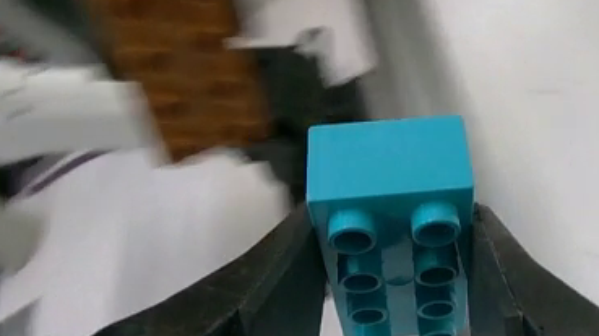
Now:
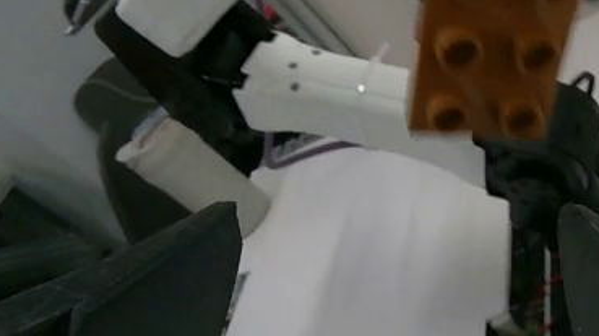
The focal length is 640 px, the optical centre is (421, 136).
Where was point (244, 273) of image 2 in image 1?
[33, 301]
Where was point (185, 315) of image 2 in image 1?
on the gripper
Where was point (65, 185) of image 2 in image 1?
out of view
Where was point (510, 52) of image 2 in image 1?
moved
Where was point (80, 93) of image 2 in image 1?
out of view
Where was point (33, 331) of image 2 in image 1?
on the gripper
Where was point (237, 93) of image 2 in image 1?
out of view
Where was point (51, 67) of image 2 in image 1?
out of view
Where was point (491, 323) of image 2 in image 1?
hidden
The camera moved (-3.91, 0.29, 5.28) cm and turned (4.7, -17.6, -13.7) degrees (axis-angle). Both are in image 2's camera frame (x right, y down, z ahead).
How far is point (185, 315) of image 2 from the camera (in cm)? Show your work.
In image 1: it moves with the camera, so can't triangulate
Estimated depth ≈ 11.7 cm
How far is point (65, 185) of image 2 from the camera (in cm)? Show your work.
In image 1: out of view, so can't triangulate
Estimated depth ≈ 259.5 cm
